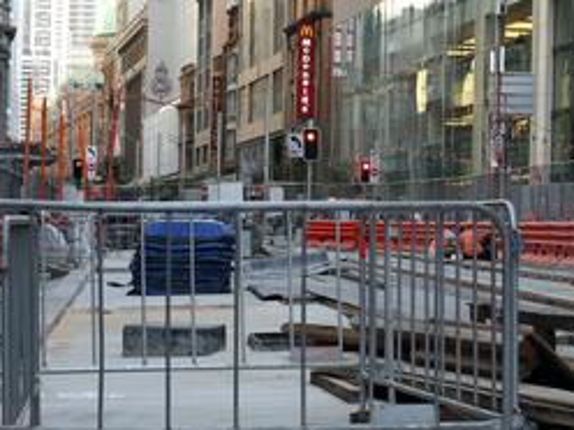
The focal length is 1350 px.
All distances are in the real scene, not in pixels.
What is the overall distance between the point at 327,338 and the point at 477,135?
49.6m

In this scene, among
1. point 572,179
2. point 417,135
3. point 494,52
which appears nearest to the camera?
point 572,179

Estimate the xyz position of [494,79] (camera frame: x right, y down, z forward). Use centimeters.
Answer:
(772, -506, 5142)

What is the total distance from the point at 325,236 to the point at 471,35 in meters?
50.5

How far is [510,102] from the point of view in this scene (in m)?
51.6

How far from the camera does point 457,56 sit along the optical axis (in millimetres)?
59349

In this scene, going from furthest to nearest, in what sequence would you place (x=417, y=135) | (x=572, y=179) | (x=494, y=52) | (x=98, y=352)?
1. (x=417, y=135)
2. (x=494, y=52)
3. (x=572, y=179)
4. (x=98, y=352)

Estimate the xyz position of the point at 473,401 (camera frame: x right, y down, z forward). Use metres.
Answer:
(0.97, 0.98, 7.15)

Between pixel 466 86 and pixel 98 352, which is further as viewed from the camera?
pixel 466 86

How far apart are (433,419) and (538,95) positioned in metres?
48.7

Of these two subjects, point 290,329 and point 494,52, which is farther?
point 494,52

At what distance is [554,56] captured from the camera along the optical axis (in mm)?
54234

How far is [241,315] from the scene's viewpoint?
7867mm

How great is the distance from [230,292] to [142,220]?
4.00 ft

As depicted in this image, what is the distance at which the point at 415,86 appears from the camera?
65.1 meters

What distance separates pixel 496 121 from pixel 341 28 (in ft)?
105

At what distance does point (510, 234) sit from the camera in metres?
6.53

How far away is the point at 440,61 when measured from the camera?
61132 millimetres

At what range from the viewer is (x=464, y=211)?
7.06m

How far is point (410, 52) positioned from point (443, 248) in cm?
5907

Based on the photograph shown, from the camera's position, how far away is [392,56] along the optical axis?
68748 mm

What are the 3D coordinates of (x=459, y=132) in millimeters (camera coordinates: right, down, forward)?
(7468, -3567, 59616)
